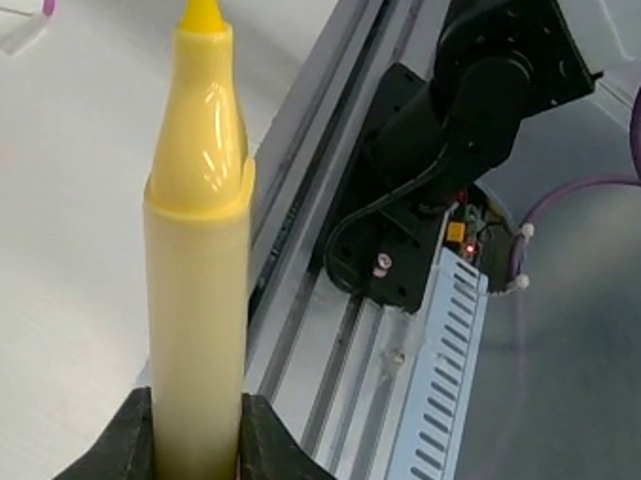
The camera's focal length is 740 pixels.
Q: How far back from the lens is point column 214, row 341?
A: 10 cm
B: 6 cm
A: A
Q: does the camera sit more than 5 cm from point column 171, row 312
A: No
B: Yes
A: B
Q: What's the range from the camera to point column 4, row 148?
A: 18 cm
B: 64 cm
C: 34 cm
D: 120 cm
A: C
Q: Say which is nearer to the lens: point column 312, row 87 or point column 21, row 174.
A: point column 21, row 174
B: point column 312, row 87
A: A
